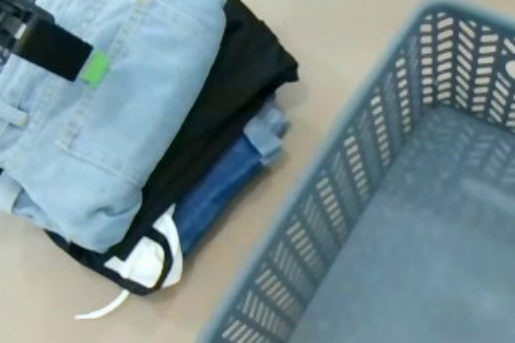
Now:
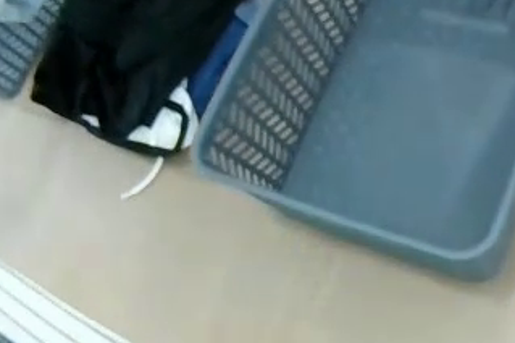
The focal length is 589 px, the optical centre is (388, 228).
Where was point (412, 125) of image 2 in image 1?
[436, 321]
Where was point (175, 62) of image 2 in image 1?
[166, 182]
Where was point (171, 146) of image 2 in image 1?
[150, 283]
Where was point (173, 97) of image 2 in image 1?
[157, 226]
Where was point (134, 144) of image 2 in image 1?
[104, 269]
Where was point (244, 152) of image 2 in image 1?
[248, 339]
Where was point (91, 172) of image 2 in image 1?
[41, 273]
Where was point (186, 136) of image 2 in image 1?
[168, 276]
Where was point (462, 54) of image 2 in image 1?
[502, 244]
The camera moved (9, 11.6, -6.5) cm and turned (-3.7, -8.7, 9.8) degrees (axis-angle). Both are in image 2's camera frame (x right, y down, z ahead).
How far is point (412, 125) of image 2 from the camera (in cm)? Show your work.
Same point in image 1: (436, 321)
Lens distortion: small
Without the rotation = (436, 321) rotated by (3.7, 8.7, -9.8) degrees = (539, 267)
Parallax in y = 267 − 125 = 142 px
Pixels from centre = 267 − 228 = 39 px
Depth = (focal length × move down − pixels from centre × move ahead) / parallax = (589 × 11.6 − 39 × (-6.5)) / 142 = (6832.4 − (-253.5)) / 142 = 7085.9 / 142 = 49.9 cm
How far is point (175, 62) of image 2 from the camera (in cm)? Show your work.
Same point in image 1: (166, 182)
Lens distortion: too large to triangulate
Depth ≈ 51.3 cm
